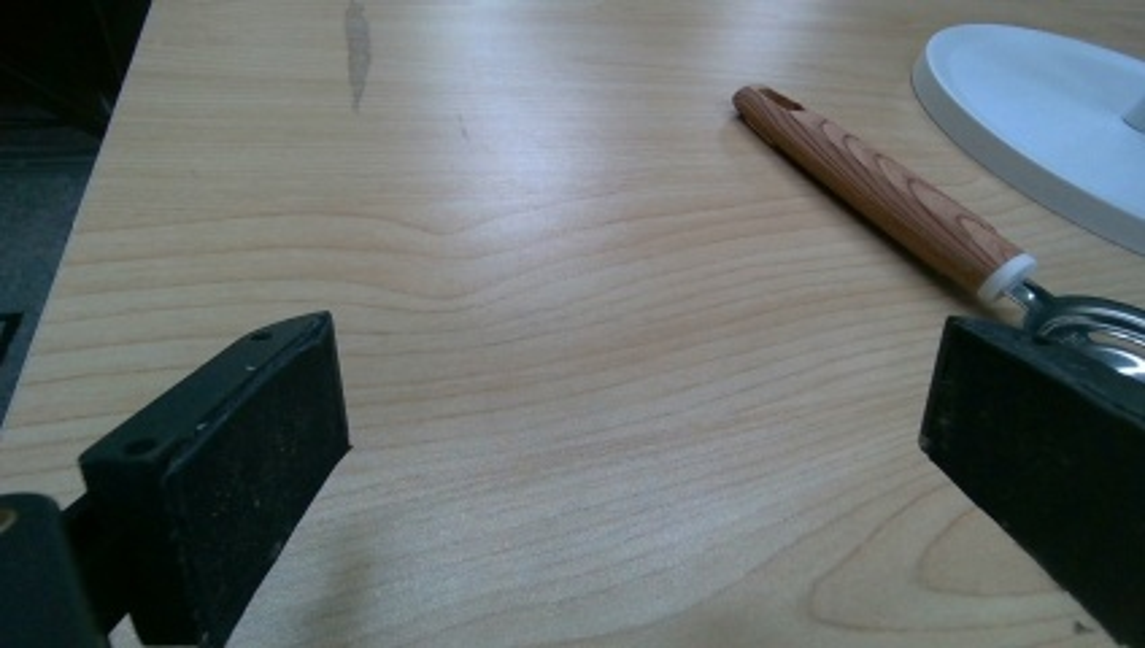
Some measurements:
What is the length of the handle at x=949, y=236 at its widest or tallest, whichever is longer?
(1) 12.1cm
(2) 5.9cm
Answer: (1)
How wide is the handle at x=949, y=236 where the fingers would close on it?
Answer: 2.0cm.
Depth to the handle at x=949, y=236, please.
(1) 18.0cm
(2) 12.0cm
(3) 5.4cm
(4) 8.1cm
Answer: (1)
